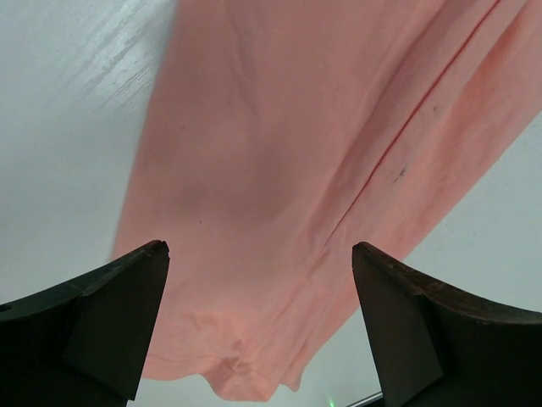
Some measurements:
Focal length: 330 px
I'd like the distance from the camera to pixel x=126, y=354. ~10.7 cm
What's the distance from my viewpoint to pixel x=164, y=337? ~23.8 cm
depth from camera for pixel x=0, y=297 ~22.0 cm
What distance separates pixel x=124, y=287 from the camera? ~10.5 cm
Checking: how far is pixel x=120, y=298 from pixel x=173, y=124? ~9.3 cm
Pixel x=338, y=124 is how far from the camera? ~16.9 cm
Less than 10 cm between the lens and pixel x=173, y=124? No
